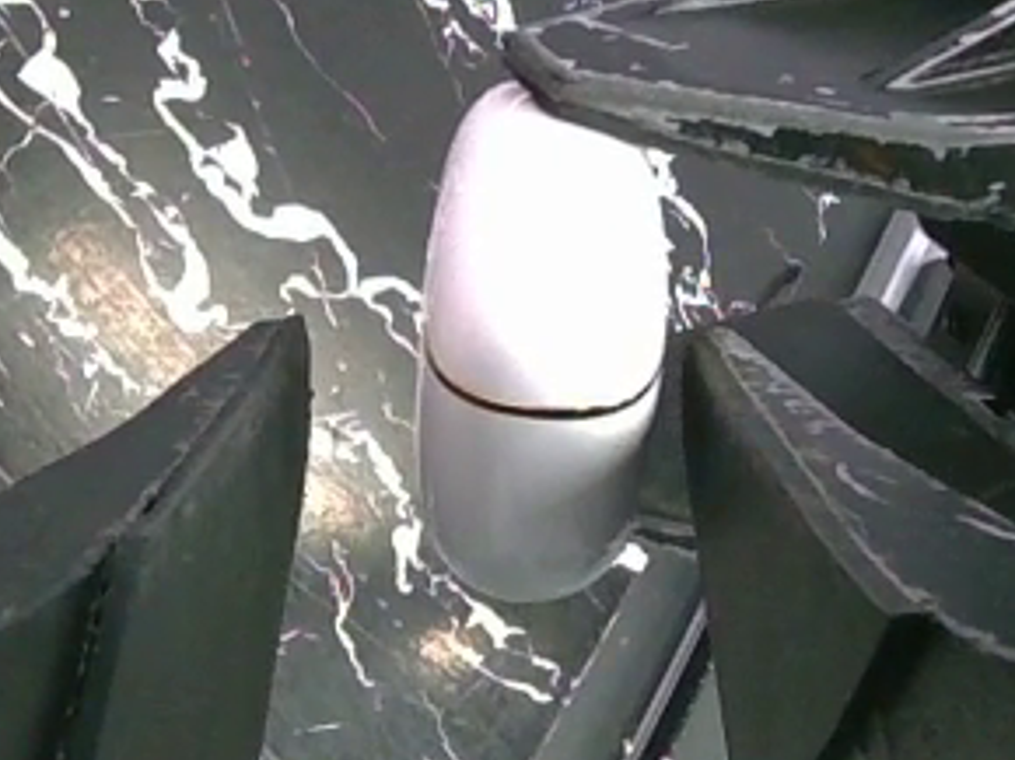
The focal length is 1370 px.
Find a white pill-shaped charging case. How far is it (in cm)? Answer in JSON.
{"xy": [547, 253], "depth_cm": 11.9}
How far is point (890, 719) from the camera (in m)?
0.07
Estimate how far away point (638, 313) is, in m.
0.12
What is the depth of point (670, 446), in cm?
15.9
